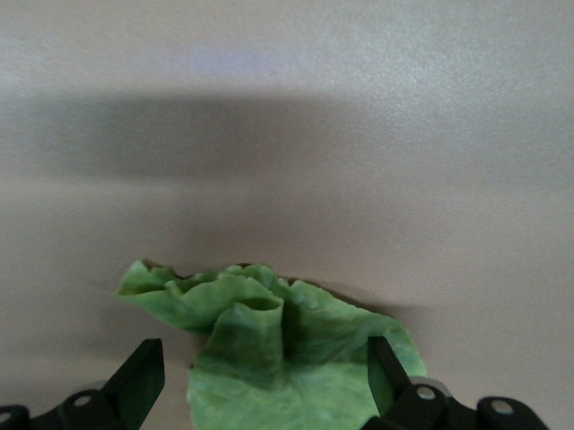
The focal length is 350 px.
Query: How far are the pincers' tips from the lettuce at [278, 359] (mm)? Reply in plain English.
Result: I estimate 17 millimetres.
